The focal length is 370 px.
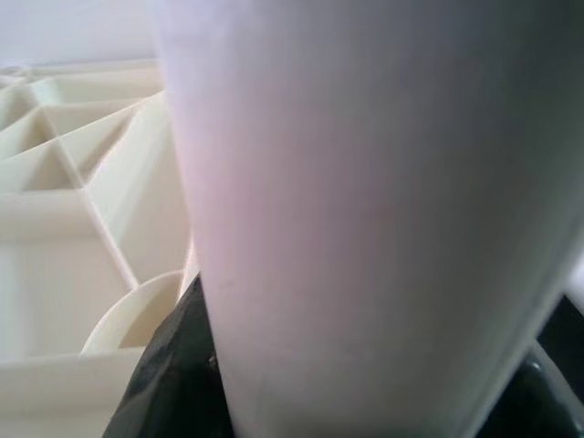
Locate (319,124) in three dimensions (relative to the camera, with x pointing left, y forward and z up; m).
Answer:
(-0.004, 0.047, 0.011)

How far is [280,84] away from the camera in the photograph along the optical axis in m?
0.048

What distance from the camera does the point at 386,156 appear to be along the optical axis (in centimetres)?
4.6

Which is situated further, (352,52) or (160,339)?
(160,339)

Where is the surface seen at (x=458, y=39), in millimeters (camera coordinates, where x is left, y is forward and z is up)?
(-19, 41, 20)

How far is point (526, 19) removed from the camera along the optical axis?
4.1 cm

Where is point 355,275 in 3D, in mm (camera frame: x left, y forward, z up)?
(-9, 52, -9)

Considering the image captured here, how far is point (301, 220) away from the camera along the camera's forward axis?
0.053 meters

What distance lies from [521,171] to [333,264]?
1.07 inches

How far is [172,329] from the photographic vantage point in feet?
0.214

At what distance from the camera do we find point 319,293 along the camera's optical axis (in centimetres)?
5.5

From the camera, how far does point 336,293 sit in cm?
5.4

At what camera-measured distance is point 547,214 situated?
5.2 centimetres

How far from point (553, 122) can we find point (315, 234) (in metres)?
0.033

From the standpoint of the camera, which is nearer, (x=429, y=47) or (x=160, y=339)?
(x=429, y=47)

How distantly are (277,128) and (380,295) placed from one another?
0.028 meters

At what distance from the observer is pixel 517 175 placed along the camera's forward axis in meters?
0.047
